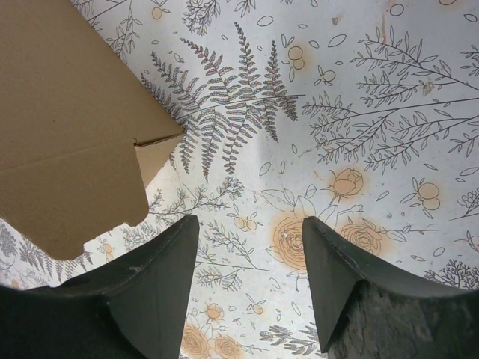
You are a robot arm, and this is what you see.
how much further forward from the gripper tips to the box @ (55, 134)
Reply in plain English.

Measured along the approach axis, the fingertips are short of the box @ (55, 134) by 44 mm.

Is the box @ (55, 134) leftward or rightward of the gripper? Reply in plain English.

The lateral correction needed for the box @ (55, 134) is to the left.

